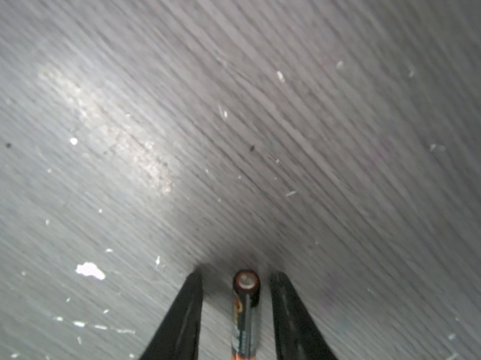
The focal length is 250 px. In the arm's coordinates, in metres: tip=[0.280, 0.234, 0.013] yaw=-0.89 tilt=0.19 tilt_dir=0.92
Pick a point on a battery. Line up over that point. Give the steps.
Battery: pixel (246, 306)
Going straight down, the gripper lands at: (236, 285)
Error right in the image ≈ 0.004 m
Error up in the image ≈ -0.006 m
Image right, in the arm's axes = (cos(yaw), sin(yaw)) = (cos(-0.89), sin(-0.89)) = (0.629, -0.777)
Image up, in the arm's axes = (-sin(yaw), cos(yaw)) = (0.777, 0.629)
Move = error right × image right + error up × image up = 0.004 × (0.629, -0.777) + (-0.006) × (0.777, 0.629) = (-0.002, -0.007) m
Goal = tip + move = (0.280, 0.234) + (-0.002, -0.007) = (0.278, 0.227) m
Distance to move = √((-0.002)² + (-0.007)²) = 0.007 m
Already lined up (within 0.02 m)? 0.007 < 0.02, so yes
